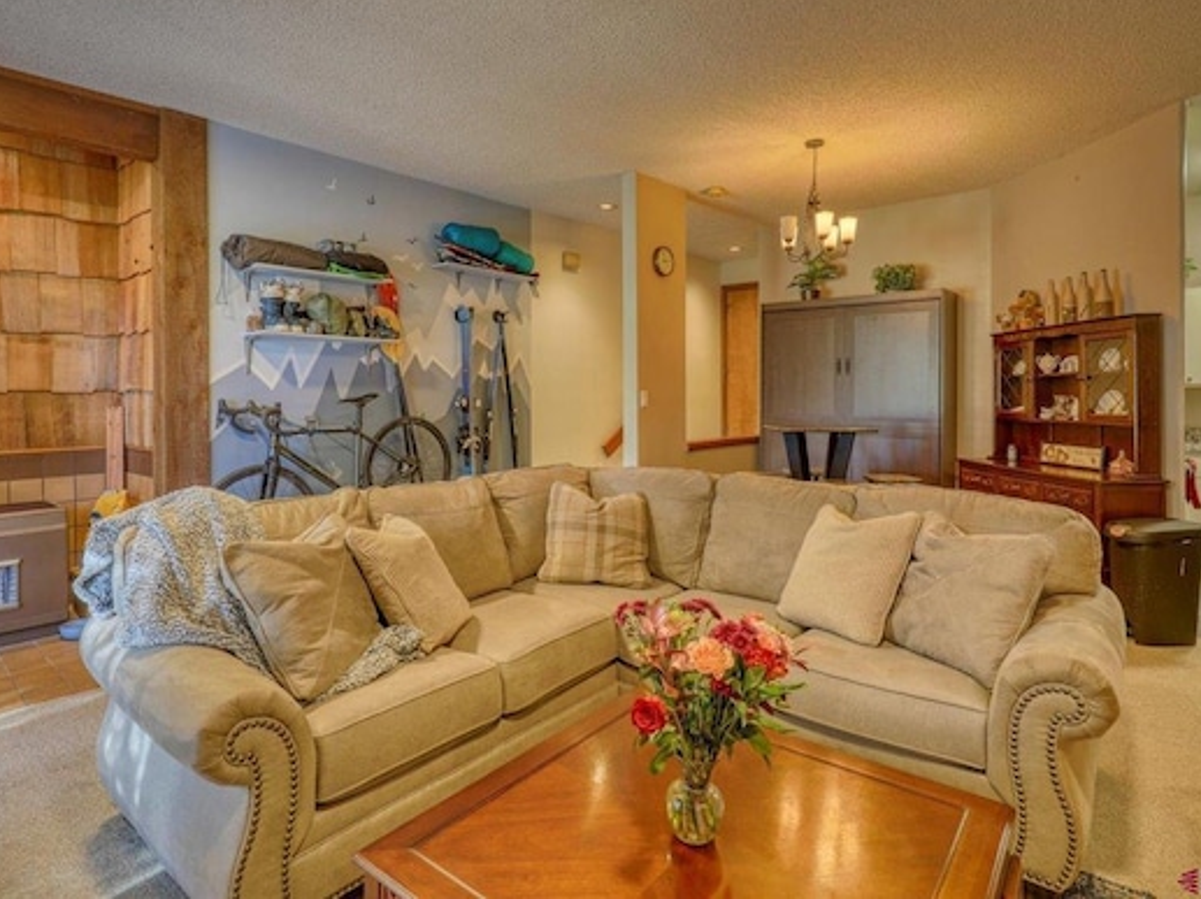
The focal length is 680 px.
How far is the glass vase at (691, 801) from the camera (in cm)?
130.4
